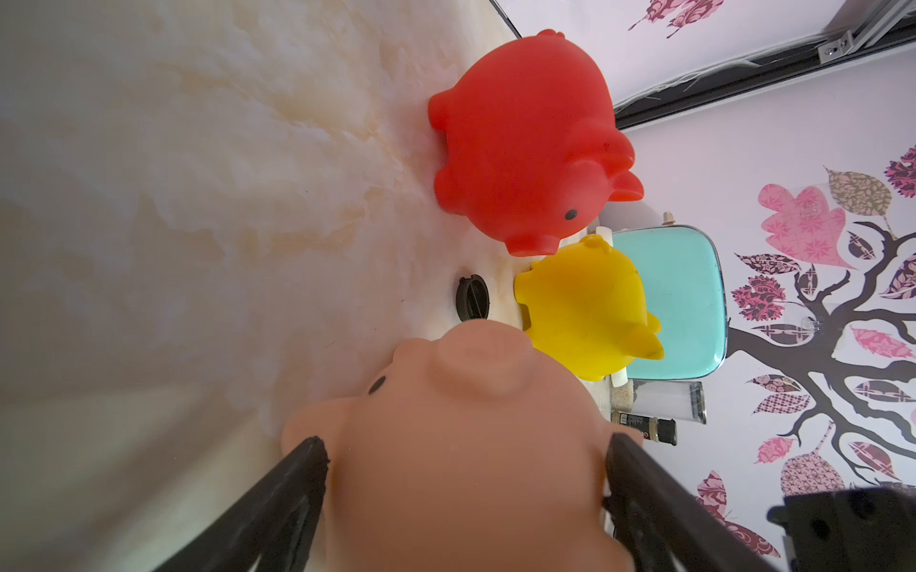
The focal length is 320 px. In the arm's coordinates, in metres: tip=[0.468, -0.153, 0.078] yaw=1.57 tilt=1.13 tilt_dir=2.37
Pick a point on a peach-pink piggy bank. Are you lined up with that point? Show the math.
Peach-pink piggy bank: pixel (461, 445)
Where the gripper would land, going straight down: (461, 454)
Offset right in the picture ~ -0.009 m
Offset up in the picture ~ 0.005 m
Picture right, in the arm's axes = (cos(yaw), sin(yaw)) = (cos(1.57), sin(1.57)) = (0.001, 1.000)
Picture up, in the arm's axes = (-sin(yaw), cos(yaw)) = (-1.000, 0.001)
Move = offset right * picture right + offset up * picture up = -0.009 * (0.001, 1.000) + 0.005 * (-1.000, 0.001) = (-0.005, -0.009) m
Goal = tip + move = (0.468, -0.153) + (-0.005, -0.009) = (0.463, -0.162) m
Distance to move = sqrt((-0.005)**2 + (-0.009)**2) = 0.010 m
Lined up (within 0.02 m)? 0.010 < 0.02, so yes
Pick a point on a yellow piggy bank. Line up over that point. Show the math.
Yellow piggy bank: pixel (585, 307)
Where the gripper would land, going straight down: (461, 454)
Offset right in the picture ~ 0.186 m
Offset up in the picture ~ 0.062 m
Picture right, in the arm's axes = (cos(yaw), sin(yaw)) = (cos(1.57), sin(1.57)) = (0.001, 1.000)
Picture up, in the arm's axes = (-sin(yaw), cos(yaw)) = (-1.000, 0.001)
Move = offset right * picture right + offset up * picture up = 0.186 * (0.001, 1.000) + 0.062 * (-1.000, 0.001) = (-0.062, 0.186) m
Goal = tip + move = (0.468, -0.153) + (-0.062, 0.186) = (0.406, 0.033) m
Distance to move = sqrt((-0.062)**2 + 0.186**2) = 0.196 m
Lined up before the move (within 0.02 m)? 0.196 >= 0.02, so no
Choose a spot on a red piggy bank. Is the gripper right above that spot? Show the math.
Red piggy bank: pixel (526, 144)
Where the gripper would land, going straight down: (461, 454)
Offset right in the picture ~ 0.054 m
Offset up in the picture ~ 0.126 m
Picture right, in the arm's axes = (cos(yaw), sin(yaw)) = (cos(1.57), sin(1.57)) = (0.001, 1.000)
Picture up, in the arm's axes = (-sin(yaw), cos(yaw)) = (-1.000, 0.001)
Move = offset right * picture right + offset up * picture up = 0.054 * (0.001, 1.000) + 0.126 * (-1.000, 0.001) = (-0.126, 0.054) m
Goal = tip + move = (0.468, -0.153) + (-0.126, 0.054) = (0.342, -0.099) m
Distance to move = sqrt((-0.126)**2 + 0.054**2) = 0.137 m
Lined up (within 0.02 m)? 0.137 >= 0.02, so no
